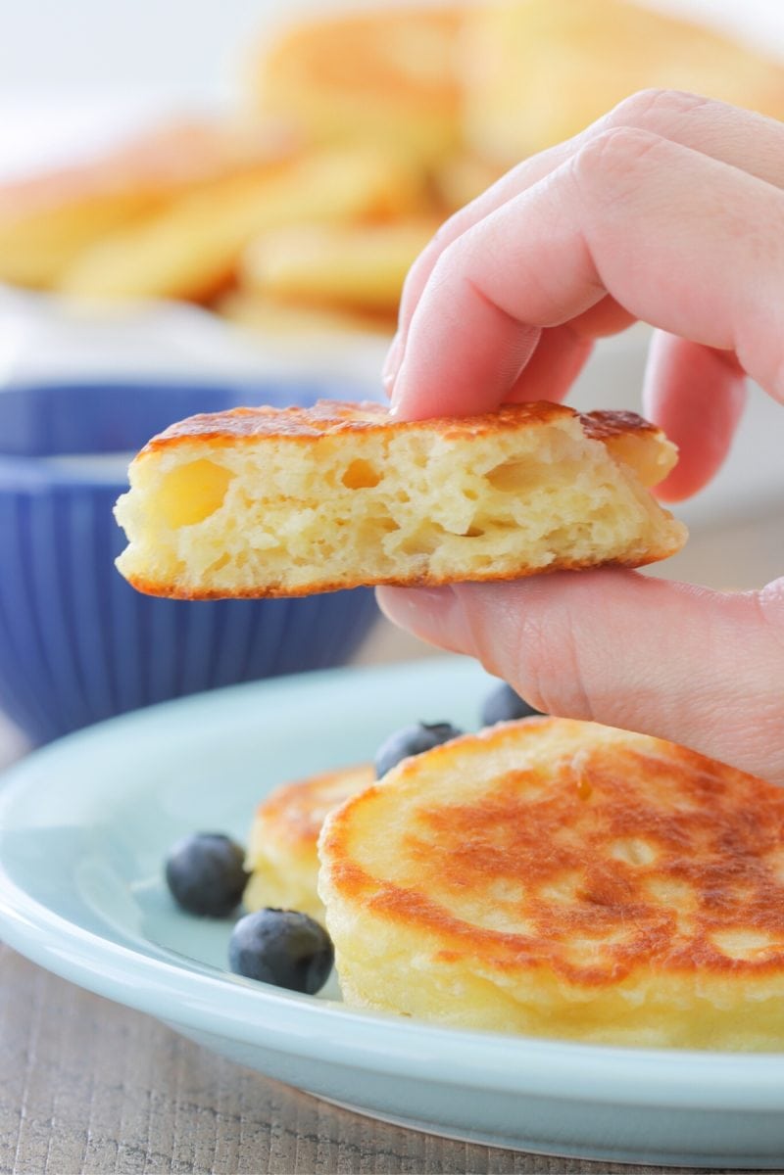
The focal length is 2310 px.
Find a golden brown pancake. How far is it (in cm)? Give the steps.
Location: (389, 499)
Edge pixels: (117, 513), (671, 466)
Apparent size = sqrt((671 - 117)^2 + (513 - 466)^2) = 556 px
Real size ≈ 7.6 cm
Distance from the camera = focal length * real size / apparent size = 2310 * 7.6 / 556 = 31.6 cm
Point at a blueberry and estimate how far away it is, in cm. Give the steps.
Location: (282, 950)
Edge pixels: (231, 935), (331, 963)
Apparent size = sqrt((331 - 231)^2 + (963 - 935)^2) = 104 px
Real size ≈ 1.5 cm
Distance from the camera = focal length * real size / apparent size = 2310 * 1.5 / 104 = 33.3 cm
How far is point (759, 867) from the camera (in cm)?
32.8
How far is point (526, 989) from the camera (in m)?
0.297
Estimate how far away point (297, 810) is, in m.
0.370
